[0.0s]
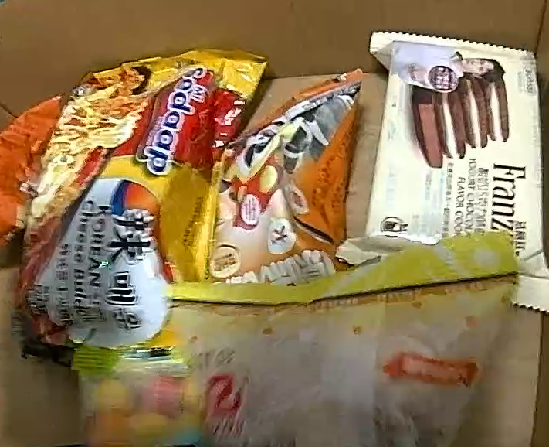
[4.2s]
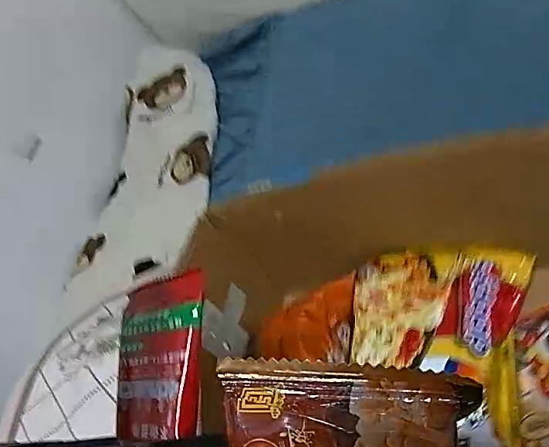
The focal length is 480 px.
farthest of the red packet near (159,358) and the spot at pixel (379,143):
the spot at pixel (379,143)
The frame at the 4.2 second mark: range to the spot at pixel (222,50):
162.3 cm
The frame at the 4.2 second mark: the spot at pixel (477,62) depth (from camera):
92.2 cm
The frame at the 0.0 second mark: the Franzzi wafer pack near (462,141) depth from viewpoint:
16.6 cm
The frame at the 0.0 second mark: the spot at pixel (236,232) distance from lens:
18.9 cm
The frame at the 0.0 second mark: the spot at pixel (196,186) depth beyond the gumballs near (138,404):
2.9 cm
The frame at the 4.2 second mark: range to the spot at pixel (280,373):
10.6 cm
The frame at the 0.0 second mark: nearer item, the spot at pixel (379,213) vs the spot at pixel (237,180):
the spot at pixel (379,213)
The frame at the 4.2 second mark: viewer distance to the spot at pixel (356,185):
26.6 cm
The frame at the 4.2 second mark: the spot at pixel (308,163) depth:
104.9 cm
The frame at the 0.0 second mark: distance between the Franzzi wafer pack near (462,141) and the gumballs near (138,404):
16.3 cm
